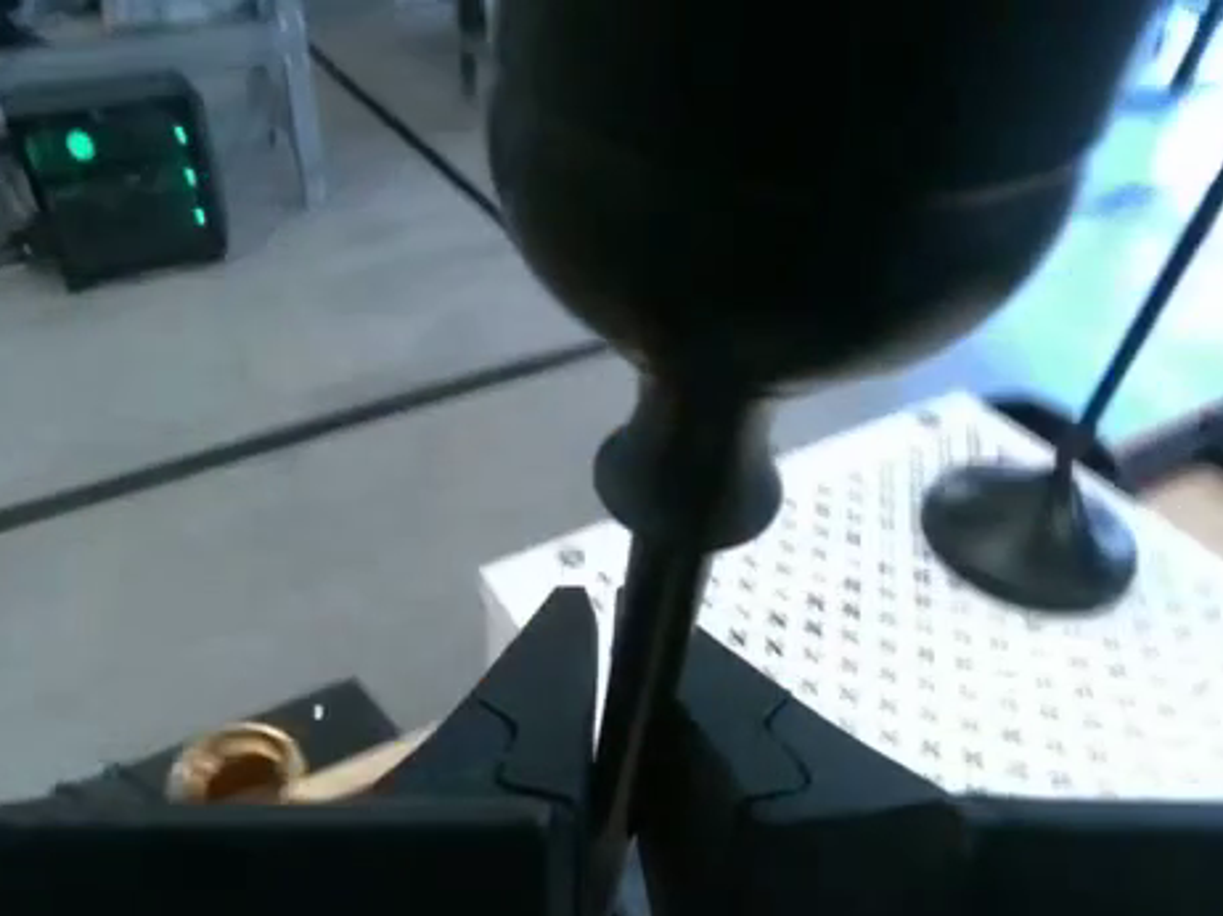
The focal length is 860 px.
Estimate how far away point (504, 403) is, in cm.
205.1
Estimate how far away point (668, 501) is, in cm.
6.7
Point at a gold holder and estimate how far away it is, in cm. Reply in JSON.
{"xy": [242, 763], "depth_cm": 23.8}
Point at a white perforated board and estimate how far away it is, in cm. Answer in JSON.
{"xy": [1176, 697], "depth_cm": 26.5}
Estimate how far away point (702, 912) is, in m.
0.07
